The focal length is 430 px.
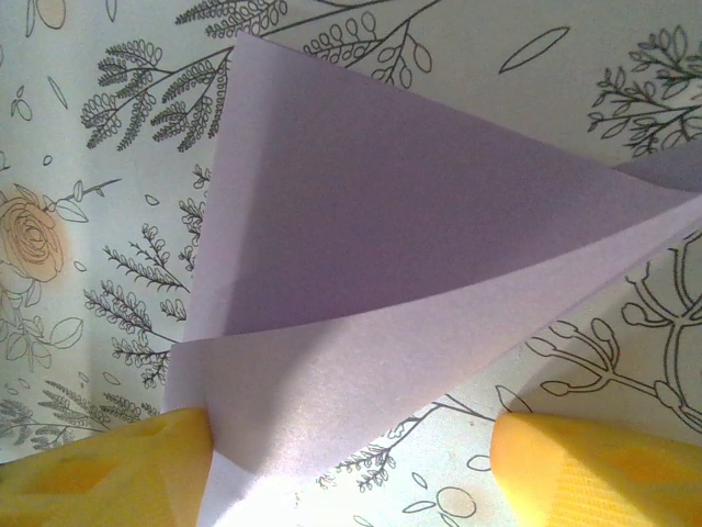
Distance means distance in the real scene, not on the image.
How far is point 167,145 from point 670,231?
0.331 feet

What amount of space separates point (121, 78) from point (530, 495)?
12.5 centimetres

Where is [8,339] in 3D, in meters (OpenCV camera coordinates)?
(-0.121, 0.027, 0.148)

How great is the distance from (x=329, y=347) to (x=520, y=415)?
41 millimetres

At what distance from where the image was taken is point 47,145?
0.113m

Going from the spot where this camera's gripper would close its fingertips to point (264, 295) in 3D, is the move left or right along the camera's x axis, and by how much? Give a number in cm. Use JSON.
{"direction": "left", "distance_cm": 2.1}

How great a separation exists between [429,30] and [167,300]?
0.090 metres

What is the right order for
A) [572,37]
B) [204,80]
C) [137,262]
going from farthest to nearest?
[137,262] > [204,80] > [572,37]

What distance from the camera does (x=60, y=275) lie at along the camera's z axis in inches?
5.00

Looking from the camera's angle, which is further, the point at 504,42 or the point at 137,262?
the point at 137,262

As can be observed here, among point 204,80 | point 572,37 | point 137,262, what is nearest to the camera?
point 572,37

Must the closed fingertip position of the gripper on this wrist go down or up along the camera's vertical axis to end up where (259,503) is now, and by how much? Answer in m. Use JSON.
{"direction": "down", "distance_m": 0.031}

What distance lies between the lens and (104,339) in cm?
12.9

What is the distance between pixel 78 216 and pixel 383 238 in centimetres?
8.9

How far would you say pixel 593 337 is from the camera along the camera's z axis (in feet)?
0.253

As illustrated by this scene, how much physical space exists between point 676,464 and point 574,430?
0.015 metres

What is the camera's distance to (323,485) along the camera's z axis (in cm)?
11.3

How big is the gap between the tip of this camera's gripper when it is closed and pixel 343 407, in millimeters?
5

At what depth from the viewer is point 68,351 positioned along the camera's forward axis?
13.7cm

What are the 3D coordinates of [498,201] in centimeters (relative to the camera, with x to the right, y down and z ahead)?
(2.5, -1.1, 7.3)

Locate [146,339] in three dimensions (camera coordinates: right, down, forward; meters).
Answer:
(-0.059, 0.022, 0.122)

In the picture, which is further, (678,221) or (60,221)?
(60,221)

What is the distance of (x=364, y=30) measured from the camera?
0.075m

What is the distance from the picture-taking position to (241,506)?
0.384ft

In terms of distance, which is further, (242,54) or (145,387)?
(145,387)

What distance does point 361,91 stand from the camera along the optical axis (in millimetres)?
78

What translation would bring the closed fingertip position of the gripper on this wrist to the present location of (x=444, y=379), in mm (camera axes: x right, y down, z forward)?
(17, -12, -5)
